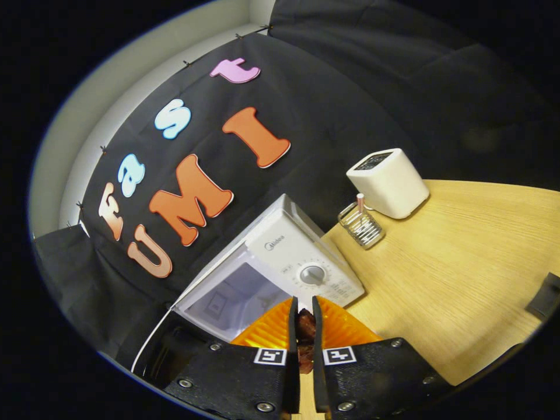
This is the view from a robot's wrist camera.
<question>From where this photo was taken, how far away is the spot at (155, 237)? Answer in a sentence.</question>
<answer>From the lens, the spot at (155, 237) is about 74.8 centimetres away.</answer>
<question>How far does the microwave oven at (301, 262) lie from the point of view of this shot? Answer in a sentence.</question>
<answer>The z-distance from the camera to the microwave oven at (301, 262) is 25.8 centimetres.</answer>
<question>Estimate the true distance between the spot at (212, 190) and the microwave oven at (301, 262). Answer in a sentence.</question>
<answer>A string stretched from the spot at (212, 190) to the microwave oven at (301, 262) would measure 55.1 centimetres.</answer>
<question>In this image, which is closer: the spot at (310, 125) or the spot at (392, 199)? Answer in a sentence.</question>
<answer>Of the two, the spot at (310, 125) and the spot at (392, 199), the one nearest the camera is the spot at (392, 199).</answer>
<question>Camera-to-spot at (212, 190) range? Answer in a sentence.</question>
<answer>The depth of the spot at (212, 190) is 69.1 centimetres.</answer>
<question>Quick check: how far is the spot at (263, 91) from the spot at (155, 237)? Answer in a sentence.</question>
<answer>The straight-line distance between the spot at (263, 91) and the spot at (155, 237) is 88.2 centimetres.</answer>
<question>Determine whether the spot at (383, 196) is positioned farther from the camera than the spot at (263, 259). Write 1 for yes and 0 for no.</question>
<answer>1</answer>
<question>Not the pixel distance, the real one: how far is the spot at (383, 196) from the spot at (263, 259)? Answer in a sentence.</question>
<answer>Measured point to point, the spot at (383, 196) and the spot at (263, 259) are 29.3 centimetres apart.</answer>
